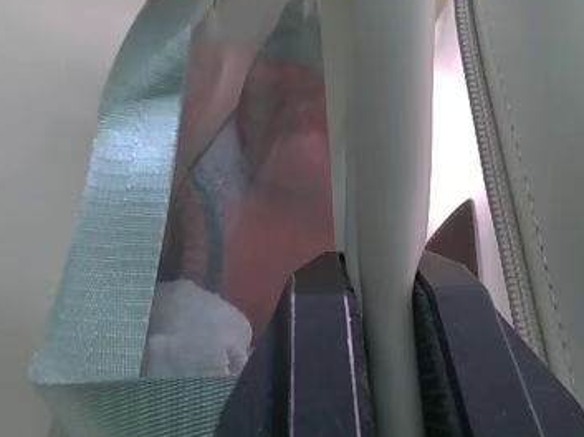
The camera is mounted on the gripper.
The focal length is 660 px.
(1) What depth would a depth sensor at the camera report for the spot at x=288, y=298, in inches? A rough figure will do.
Solution: 3
(2) What depth would a depth sensor at the camera report for the spot at x=548, y=38, in inches? A rough figure will do.
Solution: 5
(3) What depth would a depth sensor at the camera report for the spot at x=373, y=268, in inches? A rough figure will do.
Solution: 3
(4) What depth would a depth sensor at the camera report for the spot at x=353, y=325, in inches? A rough figure will do.
Solution: 3
(5) What depth would a depth sensor at the camera report for the spot at x=392, y=209, in inches? A rough figure will do.
Solution: 3
(6) What depth would a depth sensor at the camera report for the spot at x=528, y=267, in inches? A rough figure will do.
Solution: 4
